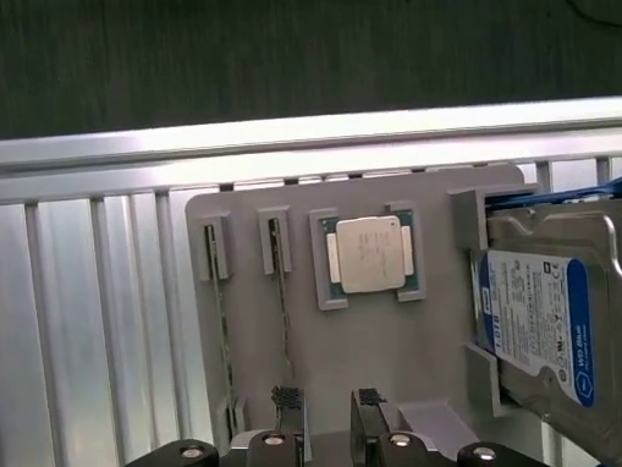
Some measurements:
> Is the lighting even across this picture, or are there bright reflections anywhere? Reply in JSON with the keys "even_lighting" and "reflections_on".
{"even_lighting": false, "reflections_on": "metal rails"}
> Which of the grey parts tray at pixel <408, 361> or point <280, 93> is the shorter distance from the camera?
grey parts tray at pixel <408, 361>
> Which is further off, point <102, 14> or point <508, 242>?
point <102, 14>
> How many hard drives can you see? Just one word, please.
One
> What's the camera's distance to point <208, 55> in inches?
44.1
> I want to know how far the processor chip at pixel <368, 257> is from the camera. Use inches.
11.0
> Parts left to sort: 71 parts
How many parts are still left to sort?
There are 71 parts left to sort.
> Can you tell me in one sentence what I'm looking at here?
A gripper's view of a grey holder carrying computer parts, including a processor, thin upright boards and a hard drive, set on a ridged metal surface.
